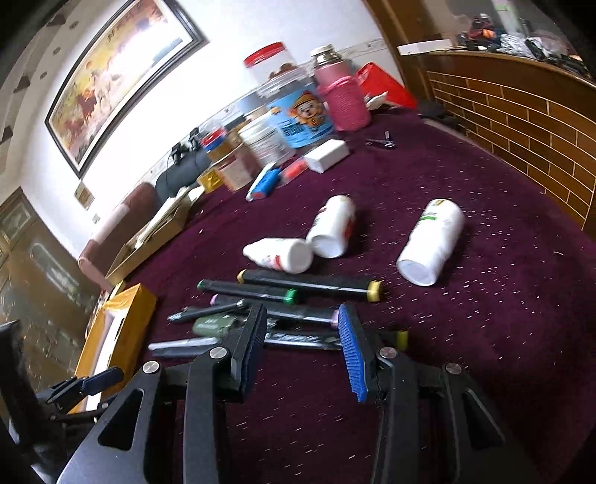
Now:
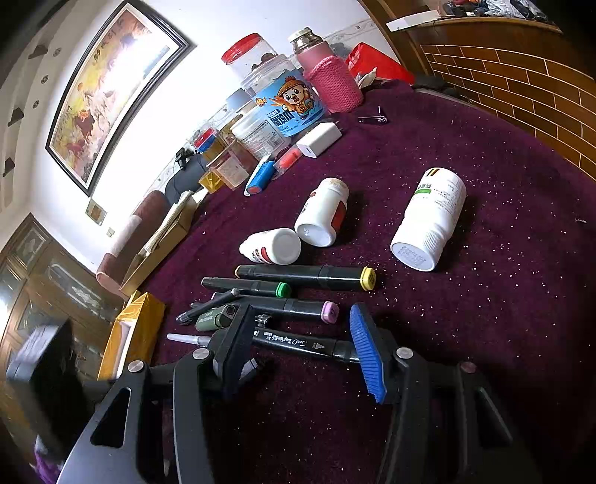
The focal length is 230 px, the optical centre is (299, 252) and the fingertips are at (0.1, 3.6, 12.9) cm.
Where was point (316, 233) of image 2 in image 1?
[326, 245]
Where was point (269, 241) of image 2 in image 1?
[285, 250]
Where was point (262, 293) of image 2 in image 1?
[270, 298]
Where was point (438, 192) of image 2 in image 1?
[442, 220]
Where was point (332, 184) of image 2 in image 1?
[343, 201]
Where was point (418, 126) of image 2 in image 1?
[424, 156]
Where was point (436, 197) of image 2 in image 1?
[440, 224]
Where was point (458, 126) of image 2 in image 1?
[460, 162]
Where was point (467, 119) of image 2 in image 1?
[469, 157]
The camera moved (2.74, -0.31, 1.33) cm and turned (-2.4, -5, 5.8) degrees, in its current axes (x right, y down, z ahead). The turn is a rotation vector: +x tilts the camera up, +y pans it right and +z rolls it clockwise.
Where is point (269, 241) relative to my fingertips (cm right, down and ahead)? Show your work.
Same point in image 1: (285, 250)
Lens distortion: small
Without the rotation = (285, 250) rotated by (2.4, 5, -5.8) degrees = (304, 241)
Parallax in x = 304 - 269 = 35 px
Pixels from centre = 304 - 299 = 5 px
Depth = (focal length * move right - pixels from centre * move ahead) / parallax = (230 * 2.74 - 5 * 1.33) / 35 = (630.2 - 6.65) / 35 = 623.55 / 35 = 17.8 cm
Right of the camera = (x - centre x) * depth / focal length = (269 - 299) * 17.8 / 230 = -2.3 cm
Down from the camera = (y - centre y) * depth / focal length = (241 - 252) * 17.8 / 230 = -0.9 cm
Offset = (right, down, depth) - fingertips = (-2.3, -0.9, 17.8) - (0.1, 3.6, 12.9) = (-2.4, -4.5, 4.9) cm
Would closing now pinch that exact spot? no
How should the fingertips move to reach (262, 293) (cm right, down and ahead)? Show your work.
Same point in image 1: (270, 298)
Lens distortion: small
Without the rotation = (270, 298) rotated by (2.4, 5, -5.8) degrees = (295, 289)
Parallax in x = 295 - 262 = 33 px
Pixels from centre = 295 - 299 = -4 px
Depth = (focal length * move right - pixels from centre * move ahead) / parallax = (230 * 2.74 - (-4) * 1.33) / 33 = (630.2 - (-5.32)) / 33 = 635.52 / 33 = 19.3 cm
Right of the camera = (x - centre x) * depth / focal length = (262 - 299) * 19.3 / 230 = -3.1 cm
Down from the camera = (y - centre y) * depth / focal length = (293 - 252) * 19.3 / 230 = 3.4 cm
Offset = (right, down, depth) - fingertips = (-3.1, 3.4, 19.3) - (0.1, 3.6, 12.9) = (-3.2, -0.2, 6.4) cm
Would closing now pinch that exact spot? no
